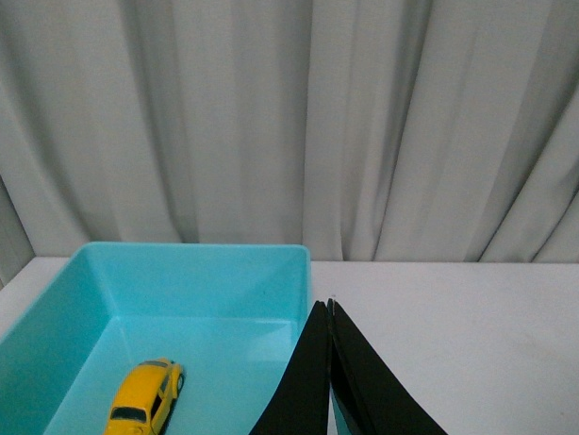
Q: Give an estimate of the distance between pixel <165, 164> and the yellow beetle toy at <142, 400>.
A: About 276 mm
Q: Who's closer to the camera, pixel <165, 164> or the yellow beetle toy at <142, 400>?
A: The yellow beetle toy at <142, 400>
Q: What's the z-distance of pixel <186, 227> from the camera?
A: About 520 mm
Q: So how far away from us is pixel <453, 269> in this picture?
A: About 531 mm
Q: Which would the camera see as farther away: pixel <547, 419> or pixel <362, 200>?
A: Pixel <362, 200>
